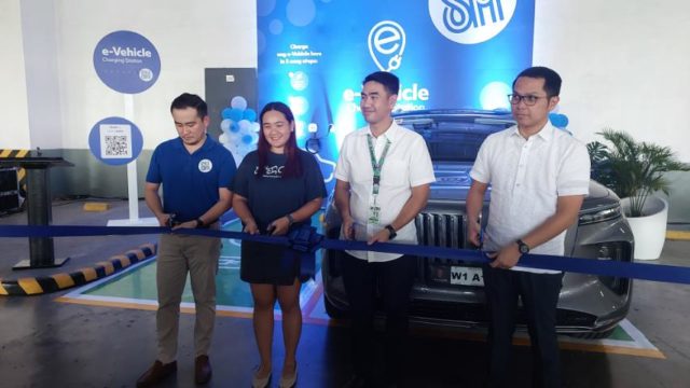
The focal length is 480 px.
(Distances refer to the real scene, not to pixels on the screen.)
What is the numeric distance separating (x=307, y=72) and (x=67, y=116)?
503 centimetres

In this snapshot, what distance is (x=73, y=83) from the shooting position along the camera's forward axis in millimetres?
9453

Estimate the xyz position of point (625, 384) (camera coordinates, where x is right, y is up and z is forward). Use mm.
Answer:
(1540, -1043, 2645)

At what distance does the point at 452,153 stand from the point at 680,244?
437 centimetres

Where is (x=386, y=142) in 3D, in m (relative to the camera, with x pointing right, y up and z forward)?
(0.20, 0.25, 2.36)

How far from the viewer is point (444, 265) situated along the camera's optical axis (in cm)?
252

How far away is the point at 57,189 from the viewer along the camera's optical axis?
9.43m

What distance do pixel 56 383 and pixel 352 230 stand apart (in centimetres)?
181

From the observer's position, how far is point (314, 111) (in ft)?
27.3

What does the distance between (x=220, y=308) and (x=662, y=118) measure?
23.2ft

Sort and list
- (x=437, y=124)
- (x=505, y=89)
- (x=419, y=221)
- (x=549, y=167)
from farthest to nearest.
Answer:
(x=505, y=89), (x=437, y=124), (x=419, y=221), (x=549, y=167)

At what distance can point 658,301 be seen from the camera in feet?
13.0

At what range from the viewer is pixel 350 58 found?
8.14 meters

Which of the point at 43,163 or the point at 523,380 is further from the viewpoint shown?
the point at 43,163

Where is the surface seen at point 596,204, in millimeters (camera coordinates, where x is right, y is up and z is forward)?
(1311, -53, 2512)

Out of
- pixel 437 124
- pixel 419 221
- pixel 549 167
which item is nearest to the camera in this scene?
pixel 549 167

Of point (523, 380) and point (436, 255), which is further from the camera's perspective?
point (523, 380)

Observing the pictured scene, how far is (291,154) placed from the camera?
2.36 metres

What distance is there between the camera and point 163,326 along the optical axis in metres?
2.63

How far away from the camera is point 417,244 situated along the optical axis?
2.55m

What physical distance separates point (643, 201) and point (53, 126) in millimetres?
9914

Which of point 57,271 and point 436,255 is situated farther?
point 57,271

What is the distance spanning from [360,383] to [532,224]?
1.20m
